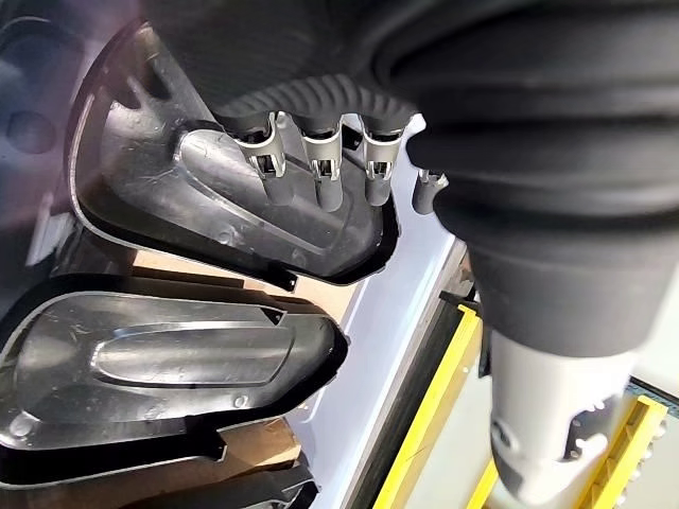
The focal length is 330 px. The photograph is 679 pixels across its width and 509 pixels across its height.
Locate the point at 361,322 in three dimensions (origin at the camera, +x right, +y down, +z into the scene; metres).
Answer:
(0.021, 0.068, 0.457)

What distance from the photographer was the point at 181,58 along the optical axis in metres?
0.077

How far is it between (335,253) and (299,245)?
0.053 metres

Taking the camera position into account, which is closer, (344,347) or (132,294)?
(132,294)

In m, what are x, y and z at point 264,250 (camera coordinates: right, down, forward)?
(-0.073, -0.020, 0.297)

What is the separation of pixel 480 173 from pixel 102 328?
0.868 feet

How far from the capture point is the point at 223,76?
7.8cm

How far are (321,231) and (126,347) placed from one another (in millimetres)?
193

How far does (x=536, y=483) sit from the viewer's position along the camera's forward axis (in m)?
0.071

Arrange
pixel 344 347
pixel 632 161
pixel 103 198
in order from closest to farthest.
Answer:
pixel 632 161
pixel 103 198
pixel 344 347

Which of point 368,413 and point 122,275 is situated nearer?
point 122,275

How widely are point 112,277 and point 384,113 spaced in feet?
0.674

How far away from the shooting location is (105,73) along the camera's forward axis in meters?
0.158

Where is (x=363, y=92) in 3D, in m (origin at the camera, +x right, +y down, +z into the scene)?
(0.004, -0.041, 0.075)

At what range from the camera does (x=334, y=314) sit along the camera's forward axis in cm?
40.8

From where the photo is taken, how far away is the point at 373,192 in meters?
0.176

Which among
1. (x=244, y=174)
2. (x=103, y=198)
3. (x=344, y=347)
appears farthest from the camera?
(x=344, y=347)

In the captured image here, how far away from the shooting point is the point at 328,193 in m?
0.173

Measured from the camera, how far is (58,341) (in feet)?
0.700

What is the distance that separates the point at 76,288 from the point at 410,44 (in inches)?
8.39

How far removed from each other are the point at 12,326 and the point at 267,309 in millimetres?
154

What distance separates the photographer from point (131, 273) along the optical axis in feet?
0.773

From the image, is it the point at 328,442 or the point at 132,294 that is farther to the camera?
the point at 328,442
